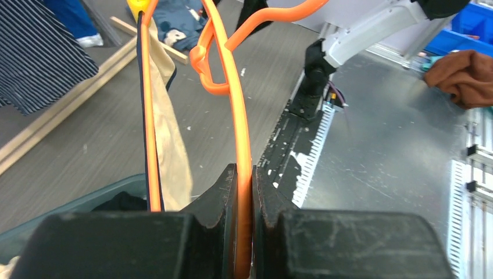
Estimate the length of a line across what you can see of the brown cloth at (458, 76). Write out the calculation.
Real span ≈ 15.5 cm
Endpoints: (458, 52), (458, 105)
Span in pixels = 105 - 52 = 53 px
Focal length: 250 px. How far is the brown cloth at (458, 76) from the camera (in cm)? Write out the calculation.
Distance from the camera = focal length · real span / span in pixels = 250 · 15.5 / 53 = 73.1 cm
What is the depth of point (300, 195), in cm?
58.2
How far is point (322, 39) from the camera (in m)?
0.599
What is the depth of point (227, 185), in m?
0.108
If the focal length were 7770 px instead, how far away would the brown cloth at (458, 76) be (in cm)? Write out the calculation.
Distance from the camera = focal length · real span / span in pixels = 7770 · 15.5 / 53 = 2272.4 cm
